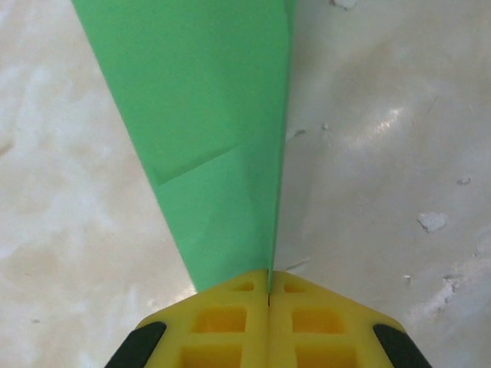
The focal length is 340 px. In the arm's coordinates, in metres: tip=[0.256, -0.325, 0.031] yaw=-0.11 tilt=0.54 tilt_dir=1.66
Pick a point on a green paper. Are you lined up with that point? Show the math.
Green paper: at (190, 36)
Where the gripper would land: (274, 275)
Error right in the picture ≈ -0.030 m
Error up in the picture ≈ 0.080 m
Picture right, in the arm's axes = (cos(yaw), sin(yaw)) = (cos(-0.11), sin(-0.11)) = (0.994, -0.110)
Picture up, in the arm's axes = (-sin(yaw), cos(yaw)) = (0.110, 0.994)
Move = error right * picture right + error up * picture up = -0.030 * (0.994, -0.110) + 0.080 * (0.110, 0.994) = (-0.021, 0.083) m
Target = tip + move = (0.256, -0.325) + (-0.021, 0.083) = (0.235, -0.242) m
Length of the move = sqrt((-0.021)^2 + 0.083^2) = 0.086 m
Lined up (within 0.02 m)? 0.086 >= 0.02, so no
